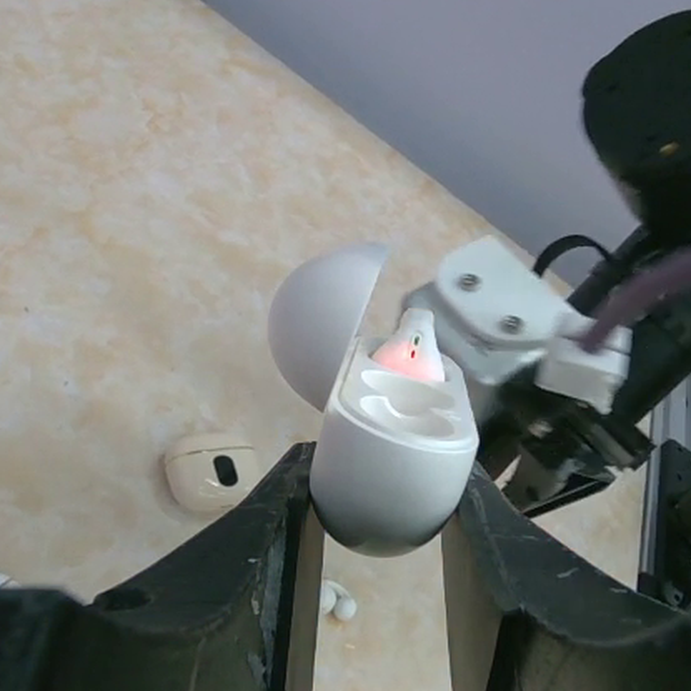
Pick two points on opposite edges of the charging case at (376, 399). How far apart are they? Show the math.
True size ≈ 4.6 cm
Edge pixels: (336, 252), (418, 547)
Size in the image = √((418 - 336)² + (547 - 252)²) = 306 px
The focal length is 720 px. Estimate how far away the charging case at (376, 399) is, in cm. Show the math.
Distance = focal length × true size / size in the image = 720 × 4.6 / 306 = 10.8 cm
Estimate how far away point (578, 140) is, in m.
0.783
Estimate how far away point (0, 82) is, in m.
0.529
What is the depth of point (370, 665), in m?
0.400
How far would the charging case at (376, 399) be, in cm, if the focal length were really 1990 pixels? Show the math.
Distance = focal length × true size / size in the image = 1990 × 4.6 / 306 = 29.9 cm
